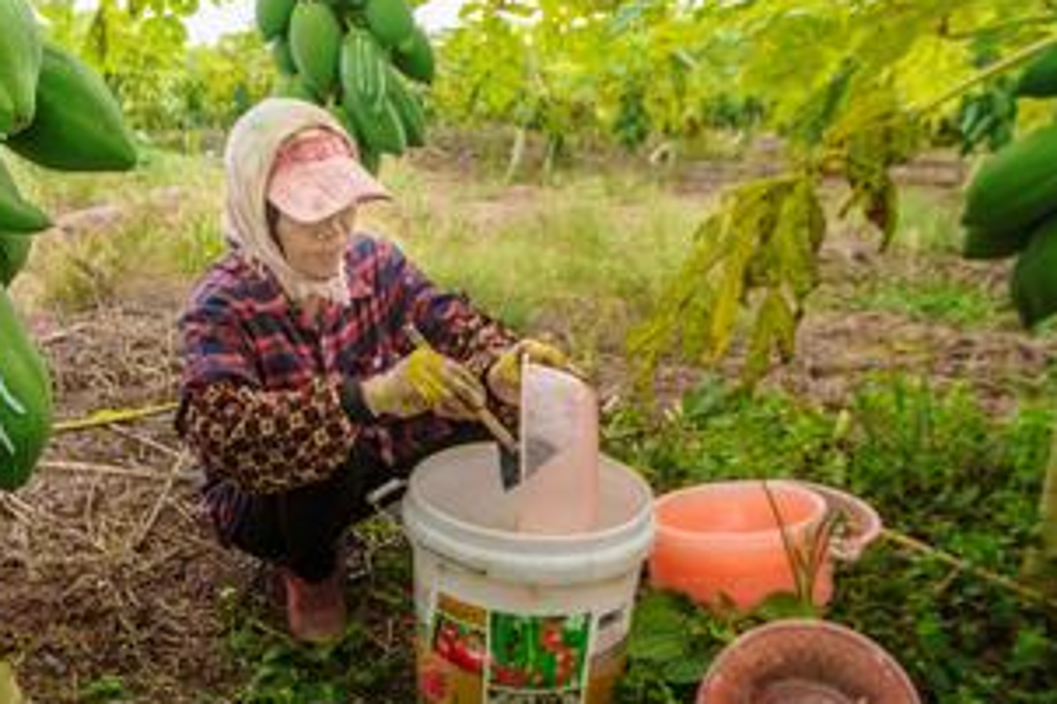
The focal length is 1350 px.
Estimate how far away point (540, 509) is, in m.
1.70
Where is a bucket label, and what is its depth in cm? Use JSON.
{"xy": [519, 684], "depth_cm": 159.5}
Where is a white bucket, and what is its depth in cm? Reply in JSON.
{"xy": [519, 618], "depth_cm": 157.1}
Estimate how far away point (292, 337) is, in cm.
195.9
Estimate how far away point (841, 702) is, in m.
1.58
